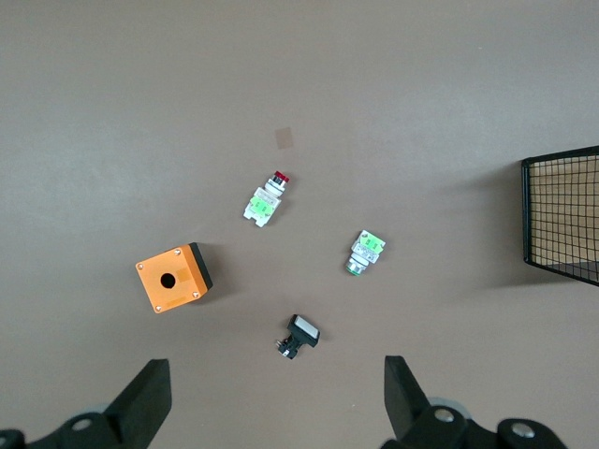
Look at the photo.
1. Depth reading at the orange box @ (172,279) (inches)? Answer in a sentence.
Seen from the camera, the orange box @ (172,279) lies at a depth of 20.1in.
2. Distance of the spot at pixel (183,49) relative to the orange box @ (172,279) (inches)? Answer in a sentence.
The straight-line distance between the orange box @ (172,279) and the spot at pixel (183,49) is 13.3in.
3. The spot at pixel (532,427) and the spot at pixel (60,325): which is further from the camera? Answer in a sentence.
Measured from the camera, the farther of the spot at pixel (532,427) and the spot at pixel (60,325) is the spot at pixel (60,325).
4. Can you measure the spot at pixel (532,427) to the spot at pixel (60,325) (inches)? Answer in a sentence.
Between the spot at pixel (532,427) and the spot at pixel (60,325), the distance is 26.5in.
